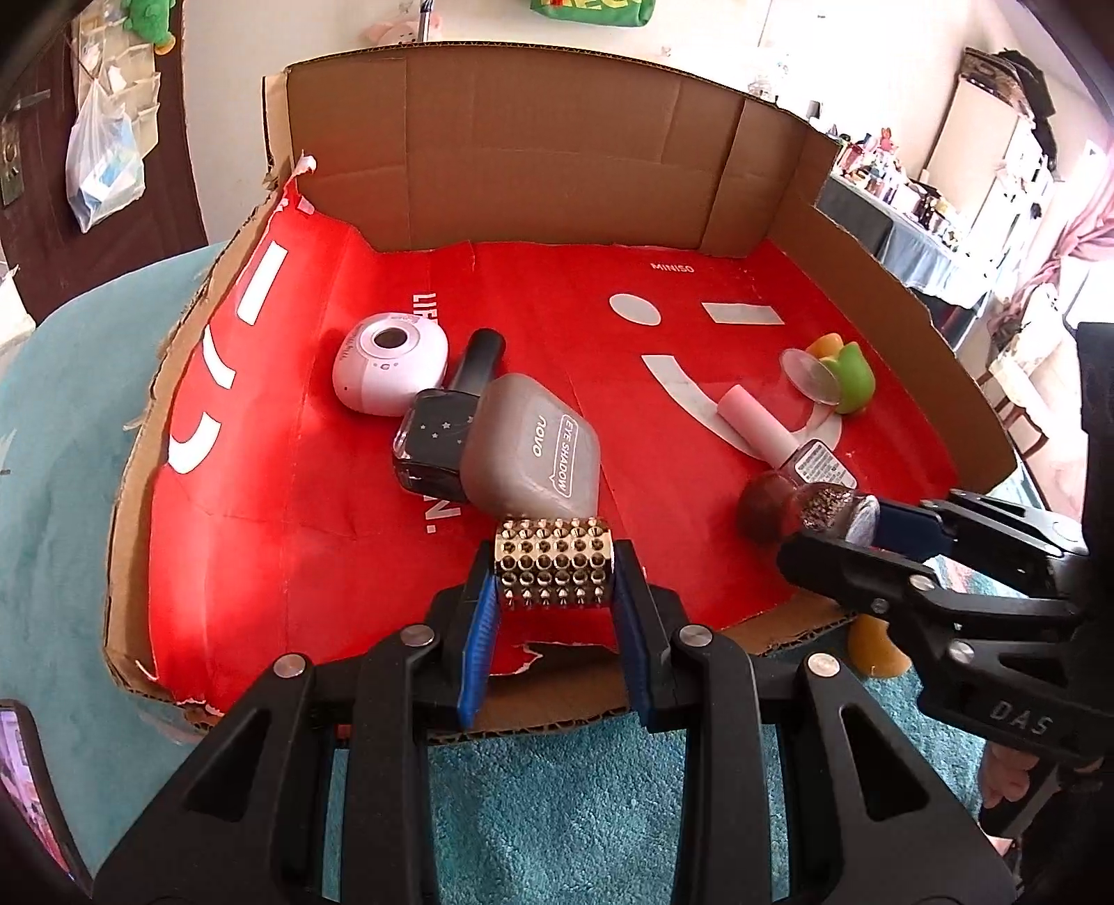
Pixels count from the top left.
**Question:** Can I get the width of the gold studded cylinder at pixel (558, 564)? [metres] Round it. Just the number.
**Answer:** 0.03

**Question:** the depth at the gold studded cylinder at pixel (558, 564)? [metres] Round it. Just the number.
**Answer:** 0.10

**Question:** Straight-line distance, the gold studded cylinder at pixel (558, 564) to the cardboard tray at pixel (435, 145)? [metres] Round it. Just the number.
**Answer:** 0.24

